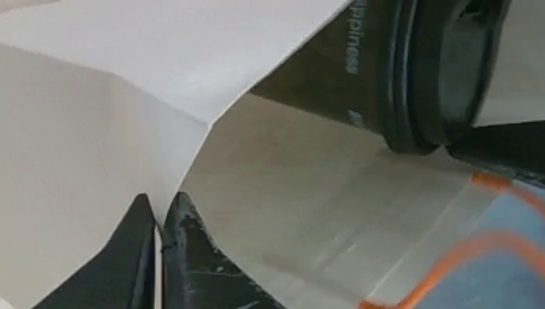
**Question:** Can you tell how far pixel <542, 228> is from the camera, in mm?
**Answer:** 760 mm

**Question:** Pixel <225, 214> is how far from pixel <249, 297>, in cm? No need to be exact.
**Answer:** 17 cm

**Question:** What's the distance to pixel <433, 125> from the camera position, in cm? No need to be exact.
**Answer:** 24 cm

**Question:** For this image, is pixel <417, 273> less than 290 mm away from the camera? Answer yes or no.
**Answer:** Yes

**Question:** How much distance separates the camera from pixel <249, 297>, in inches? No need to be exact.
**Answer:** 4 in

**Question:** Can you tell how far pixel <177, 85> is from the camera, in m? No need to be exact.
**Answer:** 0.13 m

